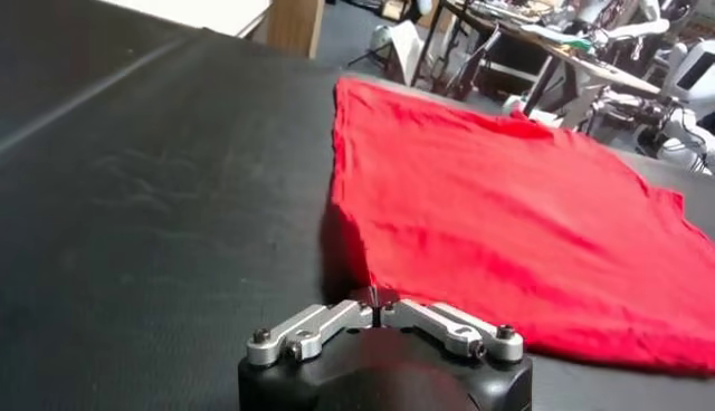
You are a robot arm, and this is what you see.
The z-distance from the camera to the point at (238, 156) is 330 millimeters.
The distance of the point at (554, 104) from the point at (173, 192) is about 3091 millimeters.
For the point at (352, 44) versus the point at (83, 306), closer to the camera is the point at (83, 306).
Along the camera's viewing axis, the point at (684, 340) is 288 millimeters out.
